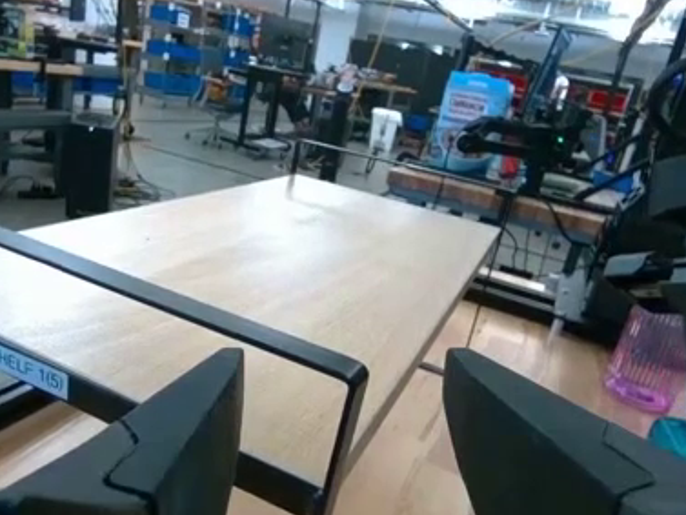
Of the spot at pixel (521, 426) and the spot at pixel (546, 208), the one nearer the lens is the spot at pixel (521, 426).
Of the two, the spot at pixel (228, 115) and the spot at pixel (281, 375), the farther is the spot at pixel (228, 115).
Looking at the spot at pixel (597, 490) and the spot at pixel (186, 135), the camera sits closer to the spot at pixel (597, 490).
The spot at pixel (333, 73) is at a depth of 4.9 meters.
